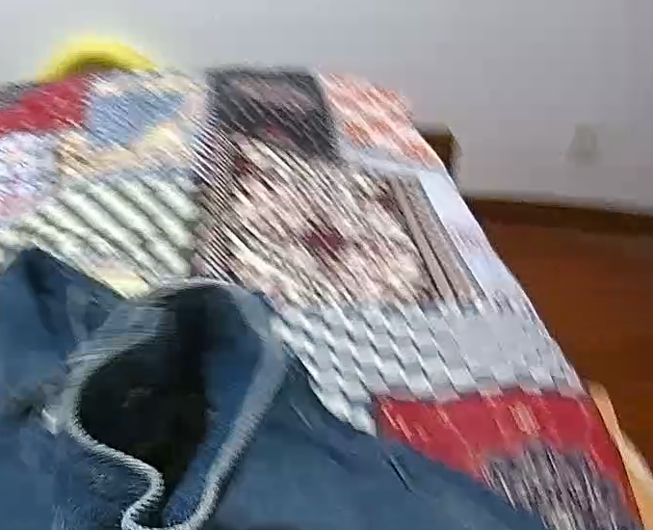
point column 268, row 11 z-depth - 51.9 in.
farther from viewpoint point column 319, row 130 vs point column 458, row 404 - Point column 319, row 130.
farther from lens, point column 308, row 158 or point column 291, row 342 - Point column 308, row 158.
